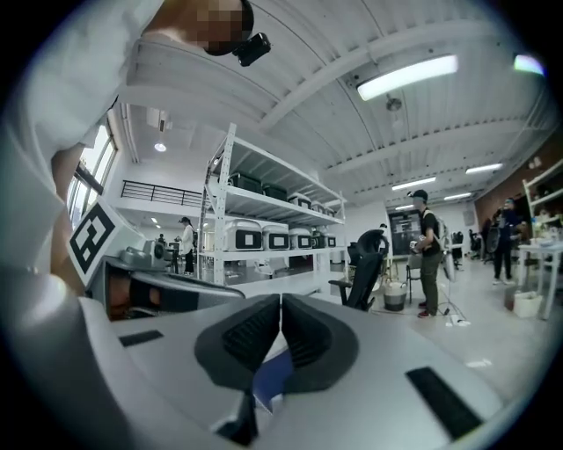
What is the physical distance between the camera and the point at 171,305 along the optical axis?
0.091m

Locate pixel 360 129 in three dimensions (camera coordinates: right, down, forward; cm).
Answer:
(129.7, -162.2, 176.6)

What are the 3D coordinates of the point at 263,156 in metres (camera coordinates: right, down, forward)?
(-0.170, -0.599, 1.057)

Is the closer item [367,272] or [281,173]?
[367,272]

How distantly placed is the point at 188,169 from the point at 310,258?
696.2cm

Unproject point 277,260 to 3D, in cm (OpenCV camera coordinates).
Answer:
(-10.6, 64.7, 239.2)

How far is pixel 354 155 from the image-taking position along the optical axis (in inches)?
96.69

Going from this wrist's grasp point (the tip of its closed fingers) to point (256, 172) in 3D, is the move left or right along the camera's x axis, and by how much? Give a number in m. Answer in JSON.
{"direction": "left", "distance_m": 0.283}

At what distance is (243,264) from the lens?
5.247m

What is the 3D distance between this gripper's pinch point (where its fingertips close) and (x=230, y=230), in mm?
933

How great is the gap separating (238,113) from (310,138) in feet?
4.121

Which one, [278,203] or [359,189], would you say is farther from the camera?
[359,189]

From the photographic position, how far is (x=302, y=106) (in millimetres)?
1467

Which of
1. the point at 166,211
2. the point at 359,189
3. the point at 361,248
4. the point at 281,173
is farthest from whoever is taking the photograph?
the point at 166,211

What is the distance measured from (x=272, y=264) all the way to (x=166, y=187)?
6015 mm

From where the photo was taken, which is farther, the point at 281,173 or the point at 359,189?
the point at 359,189

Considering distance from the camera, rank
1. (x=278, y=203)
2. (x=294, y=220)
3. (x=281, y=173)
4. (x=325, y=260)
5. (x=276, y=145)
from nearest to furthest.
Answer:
(x=278, y=203), (x=281, y=173), (x=294, y=220), (x=276, y=145), (x=325, y=260)

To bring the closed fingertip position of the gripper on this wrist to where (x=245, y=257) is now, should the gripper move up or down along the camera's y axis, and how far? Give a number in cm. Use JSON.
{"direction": "down", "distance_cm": 15.3}

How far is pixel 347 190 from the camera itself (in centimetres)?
416.2

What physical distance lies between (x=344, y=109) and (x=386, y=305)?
9.788ft

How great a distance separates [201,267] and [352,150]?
3.150 meters

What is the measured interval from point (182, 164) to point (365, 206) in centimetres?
835.3

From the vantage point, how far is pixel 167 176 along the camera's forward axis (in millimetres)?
4714

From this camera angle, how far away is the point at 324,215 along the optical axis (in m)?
1.628

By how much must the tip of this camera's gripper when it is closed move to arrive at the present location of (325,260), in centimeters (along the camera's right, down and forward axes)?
(78.2, 60.0, 225.5)

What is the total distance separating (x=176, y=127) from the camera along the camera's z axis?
2.971 meters

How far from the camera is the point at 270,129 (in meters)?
1.824
